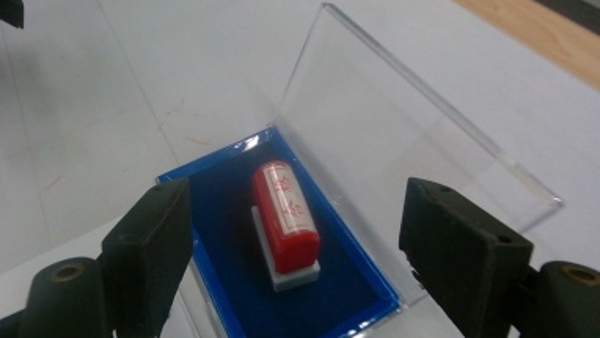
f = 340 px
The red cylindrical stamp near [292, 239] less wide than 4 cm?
yep
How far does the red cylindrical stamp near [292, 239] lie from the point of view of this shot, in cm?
about 14.1 cm
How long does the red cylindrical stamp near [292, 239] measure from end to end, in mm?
about 51 mm
